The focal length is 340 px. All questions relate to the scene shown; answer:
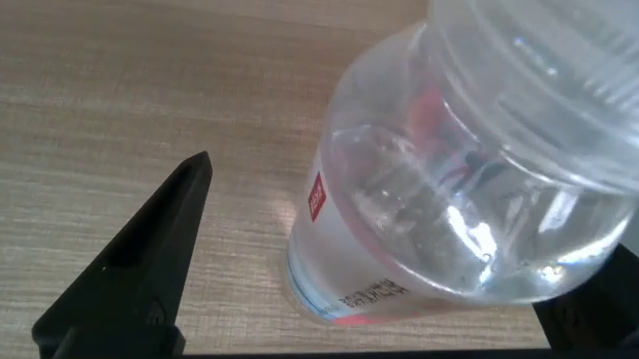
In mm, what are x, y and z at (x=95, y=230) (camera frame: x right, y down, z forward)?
(-124, 28, 183)

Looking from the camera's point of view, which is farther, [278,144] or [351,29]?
[351,29]

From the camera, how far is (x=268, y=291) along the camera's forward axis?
183 mm

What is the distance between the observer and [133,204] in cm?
19.3

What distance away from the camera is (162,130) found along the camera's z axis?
0.217m

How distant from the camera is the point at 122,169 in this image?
0.658ft

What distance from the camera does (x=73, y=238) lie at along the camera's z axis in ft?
0.588

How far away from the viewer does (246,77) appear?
0.817 ft

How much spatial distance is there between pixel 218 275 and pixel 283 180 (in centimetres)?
7.0

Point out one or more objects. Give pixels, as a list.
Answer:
- bottle [440,200]

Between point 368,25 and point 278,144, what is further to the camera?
point 368,25

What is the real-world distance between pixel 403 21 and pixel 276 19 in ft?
0.382

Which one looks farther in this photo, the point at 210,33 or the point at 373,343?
the point at 210,33

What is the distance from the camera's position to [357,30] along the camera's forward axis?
0.292m

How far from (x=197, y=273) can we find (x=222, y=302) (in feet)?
0.069

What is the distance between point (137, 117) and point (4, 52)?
108mm

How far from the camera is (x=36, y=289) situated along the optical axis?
16.6 centimetres

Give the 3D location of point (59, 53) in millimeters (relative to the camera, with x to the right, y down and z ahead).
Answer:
(-185, -90, 233)
